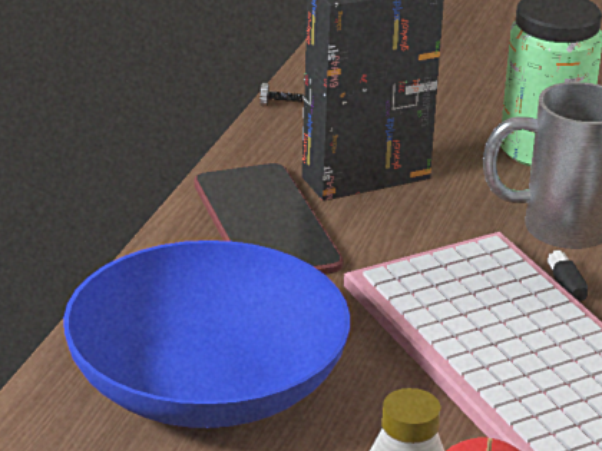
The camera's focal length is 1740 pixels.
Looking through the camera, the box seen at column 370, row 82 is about 4 ft away.
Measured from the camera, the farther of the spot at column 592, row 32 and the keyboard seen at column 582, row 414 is the spot at column 592, row 32.
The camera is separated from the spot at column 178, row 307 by 4 ft.
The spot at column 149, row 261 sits 4 ft from the camera.
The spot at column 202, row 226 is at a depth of 4 ft.
